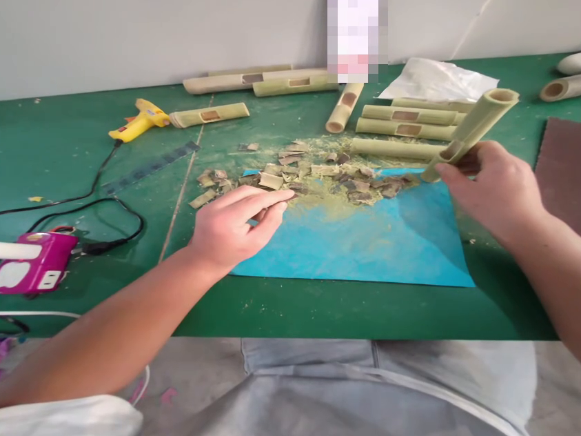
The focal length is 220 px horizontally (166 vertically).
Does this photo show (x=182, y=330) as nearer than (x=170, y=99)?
Yes

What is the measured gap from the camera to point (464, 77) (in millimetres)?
361

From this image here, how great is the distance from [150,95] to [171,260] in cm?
52.4

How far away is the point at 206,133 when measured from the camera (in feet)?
1.38

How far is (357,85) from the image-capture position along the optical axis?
1.265ft

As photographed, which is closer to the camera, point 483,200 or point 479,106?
point 479,106

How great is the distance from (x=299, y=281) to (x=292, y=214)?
0.11 meters

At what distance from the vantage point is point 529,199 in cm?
19.2

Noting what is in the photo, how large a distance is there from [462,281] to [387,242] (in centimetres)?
9.4

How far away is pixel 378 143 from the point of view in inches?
12.30

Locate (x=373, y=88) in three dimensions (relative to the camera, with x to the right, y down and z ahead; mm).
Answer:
(159, -326, 407)

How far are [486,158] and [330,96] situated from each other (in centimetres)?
33.1

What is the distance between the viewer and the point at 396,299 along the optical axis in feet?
0.79

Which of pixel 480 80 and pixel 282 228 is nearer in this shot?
pixel 282 228

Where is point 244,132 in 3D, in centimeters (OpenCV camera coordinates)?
(-8.1, -20.1, 40.4)

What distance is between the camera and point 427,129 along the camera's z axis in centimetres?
31.3

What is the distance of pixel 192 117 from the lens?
0.41 meters

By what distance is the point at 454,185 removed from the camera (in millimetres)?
234

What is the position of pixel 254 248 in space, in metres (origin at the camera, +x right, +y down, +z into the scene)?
(-0.035, 0.040, 0.230)

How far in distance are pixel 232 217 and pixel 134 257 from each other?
0.22 meters

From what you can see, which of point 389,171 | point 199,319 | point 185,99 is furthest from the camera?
point 185,99

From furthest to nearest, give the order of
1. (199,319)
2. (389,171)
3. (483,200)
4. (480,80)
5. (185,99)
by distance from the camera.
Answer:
(185,99) → (480,80) → (389,171) → (199,319) → (483,200)

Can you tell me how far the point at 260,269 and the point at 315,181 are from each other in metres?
0.18
